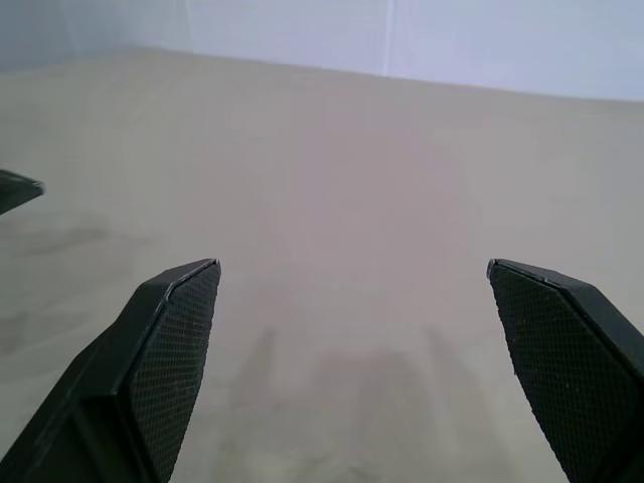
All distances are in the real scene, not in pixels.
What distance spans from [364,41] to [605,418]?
63.9cm

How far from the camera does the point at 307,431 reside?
0.152 m

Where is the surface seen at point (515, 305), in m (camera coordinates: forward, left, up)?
(0.091, -0.046, -0.015)

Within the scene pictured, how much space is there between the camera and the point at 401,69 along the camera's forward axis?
61.2 cm

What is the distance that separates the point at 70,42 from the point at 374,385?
1.046 meters

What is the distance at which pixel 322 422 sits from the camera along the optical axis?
156 millimetres

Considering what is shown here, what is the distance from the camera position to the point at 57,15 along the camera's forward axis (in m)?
0.863

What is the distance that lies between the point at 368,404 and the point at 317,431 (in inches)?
0.99

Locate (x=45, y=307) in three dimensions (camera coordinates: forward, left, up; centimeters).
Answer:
(20.5, 14.1, -3.4)

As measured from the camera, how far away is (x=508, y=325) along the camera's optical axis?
0.310 feet

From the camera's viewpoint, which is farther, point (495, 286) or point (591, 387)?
point (495, 286)

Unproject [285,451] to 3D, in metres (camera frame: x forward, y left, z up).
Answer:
(0.145, 0.012, -0.077)

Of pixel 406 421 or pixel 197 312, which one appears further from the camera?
pixel 406 421

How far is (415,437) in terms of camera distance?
0.499ft

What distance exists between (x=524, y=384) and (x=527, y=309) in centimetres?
1.7

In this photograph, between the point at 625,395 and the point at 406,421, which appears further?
the point at 406,421

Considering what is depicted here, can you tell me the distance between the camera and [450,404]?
0.531ft

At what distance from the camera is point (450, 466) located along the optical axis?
0.454 feet

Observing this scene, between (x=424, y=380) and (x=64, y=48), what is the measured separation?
1.066m

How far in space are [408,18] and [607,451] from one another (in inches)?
24.51

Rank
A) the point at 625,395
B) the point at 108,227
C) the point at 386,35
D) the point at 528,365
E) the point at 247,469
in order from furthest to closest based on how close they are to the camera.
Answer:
the point at 386,35
the point at 108,227
the point at 247,469
the point at 528,365
the point at 625,395

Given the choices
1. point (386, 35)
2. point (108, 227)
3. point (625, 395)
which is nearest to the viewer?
point (625, 395)

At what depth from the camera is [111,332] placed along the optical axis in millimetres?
65
